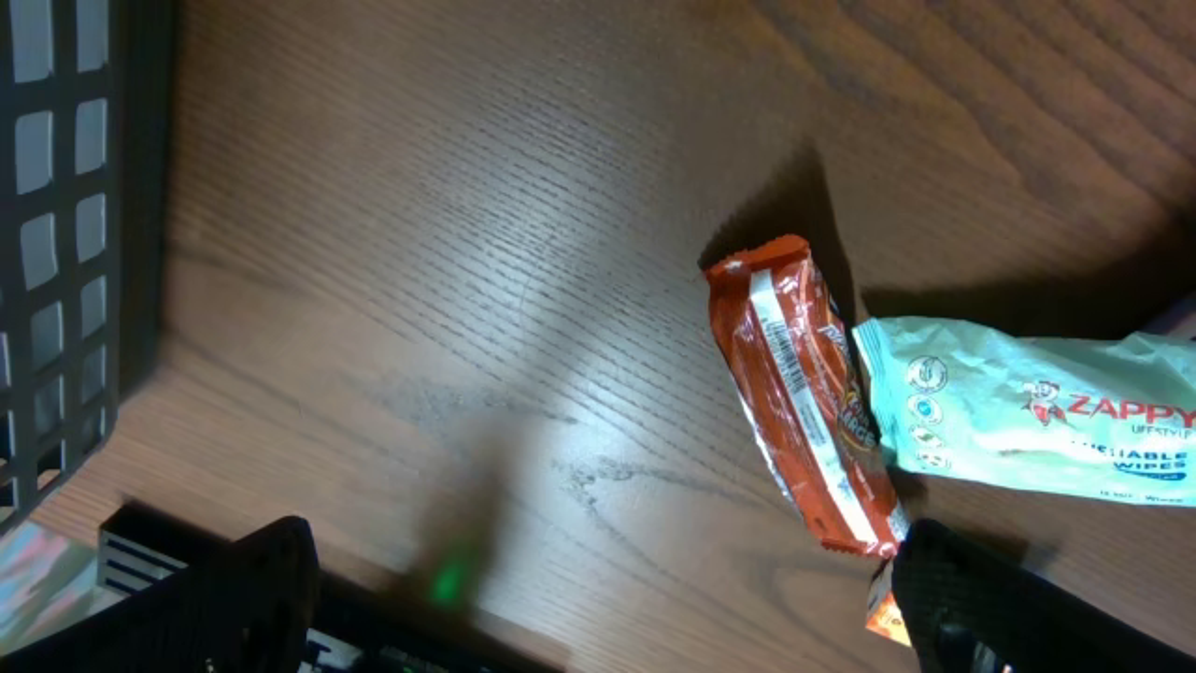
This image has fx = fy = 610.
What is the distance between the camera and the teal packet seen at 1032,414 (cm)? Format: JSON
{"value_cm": 22}
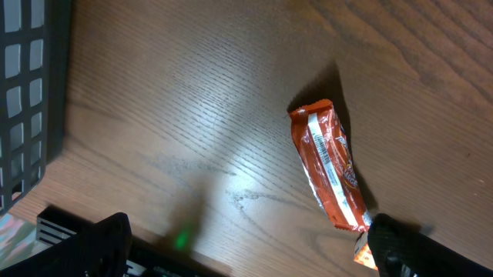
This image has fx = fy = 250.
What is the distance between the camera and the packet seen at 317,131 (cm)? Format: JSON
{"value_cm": 23}
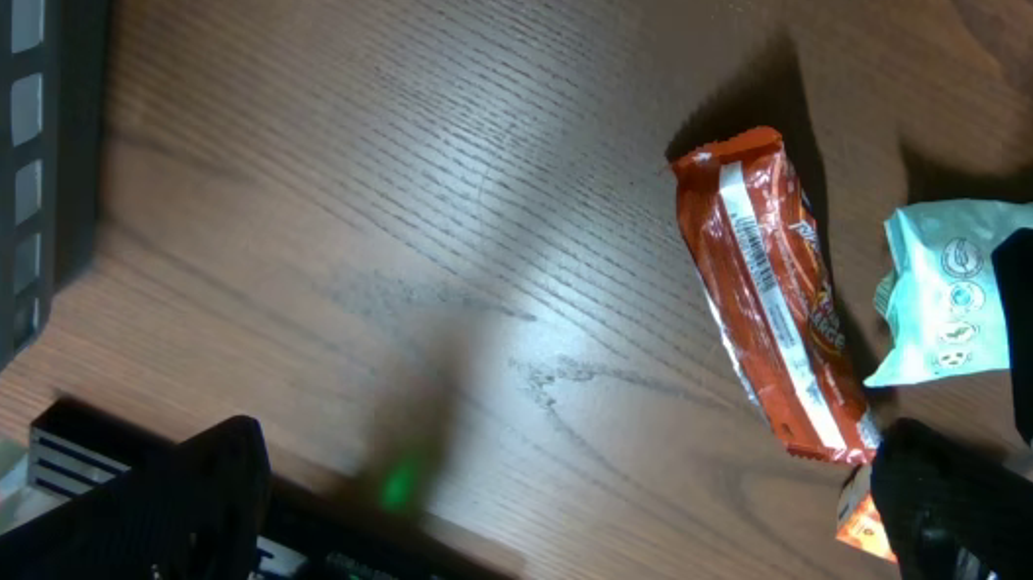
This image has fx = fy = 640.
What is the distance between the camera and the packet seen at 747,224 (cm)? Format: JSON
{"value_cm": 24}
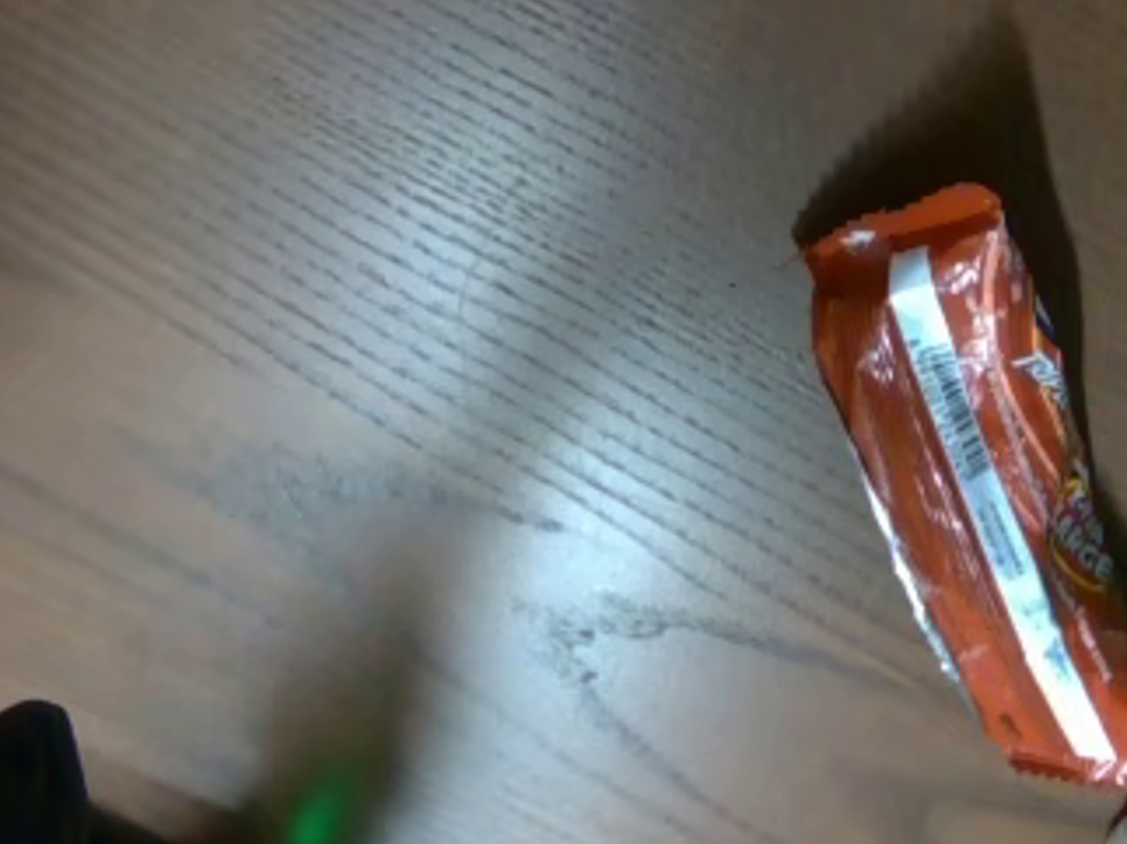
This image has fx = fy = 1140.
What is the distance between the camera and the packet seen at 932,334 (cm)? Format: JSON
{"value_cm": 23}
